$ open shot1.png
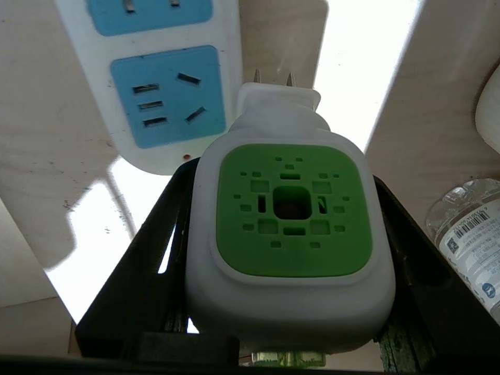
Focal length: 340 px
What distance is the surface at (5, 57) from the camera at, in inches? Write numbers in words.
five inches
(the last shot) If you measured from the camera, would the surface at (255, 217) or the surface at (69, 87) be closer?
the surface at (255, 217)
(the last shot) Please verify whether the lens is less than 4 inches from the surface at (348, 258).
yes
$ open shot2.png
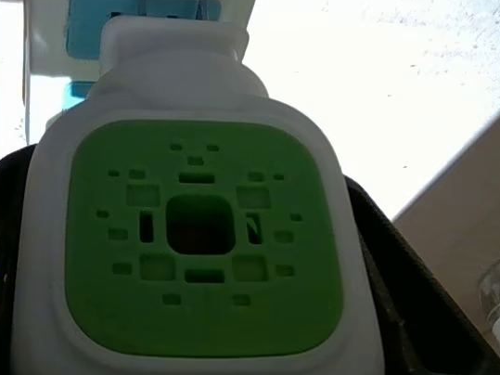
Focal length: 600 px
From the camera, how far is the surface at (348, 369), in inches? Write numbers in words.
three inches
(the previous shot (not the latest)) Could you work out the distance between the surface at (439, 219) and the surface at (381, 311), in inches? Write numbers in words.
nine inches
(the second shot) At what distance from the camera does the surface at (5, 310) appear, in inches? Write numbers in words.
three inches
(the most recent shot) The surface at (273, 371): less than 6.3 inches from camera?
yes
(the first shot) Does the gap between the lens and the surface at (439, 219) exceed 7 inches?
yes
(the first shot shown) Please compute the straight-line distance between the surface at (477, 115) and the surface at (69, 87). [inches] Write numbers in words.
nine inches
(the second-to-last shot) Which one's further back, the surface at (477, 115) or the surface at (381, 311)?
the surface at (477, 115)
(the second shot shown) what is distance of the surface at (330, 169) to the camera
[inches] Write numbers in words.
four inches
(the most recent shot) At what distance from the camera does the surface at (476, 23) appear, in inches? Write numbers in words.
eight inches
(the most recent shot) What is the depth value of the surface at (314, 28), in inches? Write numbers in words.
eight inches
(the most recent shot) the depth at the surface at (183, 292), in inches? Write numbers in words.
three inches
